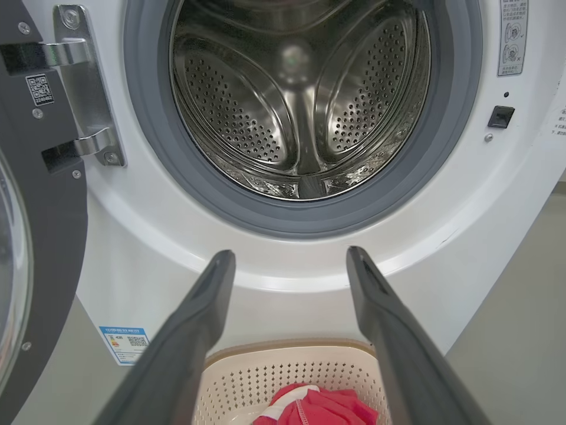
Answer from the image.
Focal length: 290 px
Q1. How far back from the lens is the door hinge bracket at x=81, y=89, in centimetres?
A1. 23.2cm.

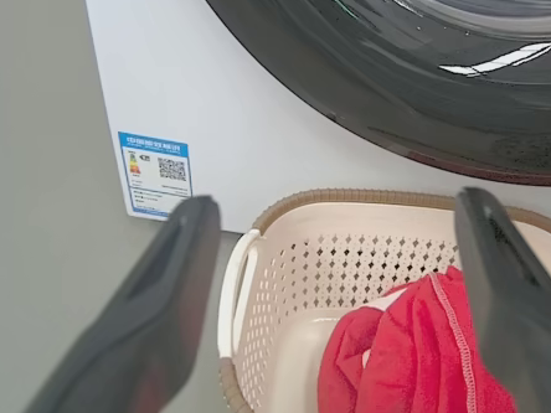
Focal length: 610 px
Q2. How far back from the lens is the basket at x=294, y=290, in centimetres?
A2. 56.8cm.

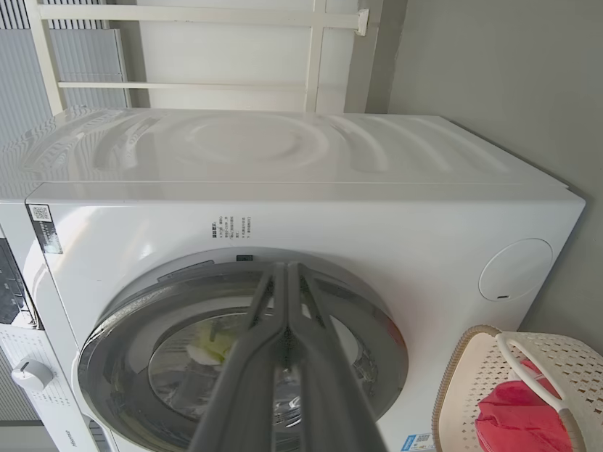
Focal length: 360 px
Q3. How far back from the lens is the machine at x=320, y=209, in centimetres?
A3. 37.4cm.

